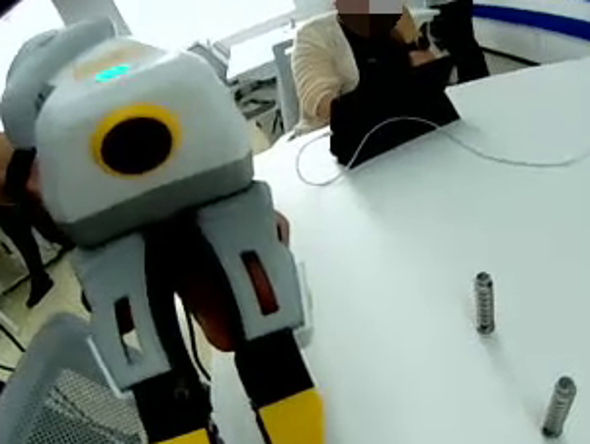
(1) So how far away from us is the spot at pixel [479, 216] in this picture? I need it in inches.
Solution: ~16.9in
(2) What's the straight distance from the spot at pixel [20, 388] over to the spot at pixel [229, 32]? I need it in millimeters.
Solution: ~4386mm
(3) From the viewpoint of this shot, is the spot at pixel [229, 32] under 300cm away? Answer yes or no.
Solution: No
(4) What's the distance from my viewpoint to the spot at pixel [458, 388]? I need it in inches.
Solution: ~10.7in
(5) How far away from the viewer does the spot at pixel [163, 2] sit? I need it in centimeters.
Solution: ~375.5cm
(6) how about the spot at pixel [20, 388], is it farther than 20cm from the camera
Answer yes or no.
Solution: Yes
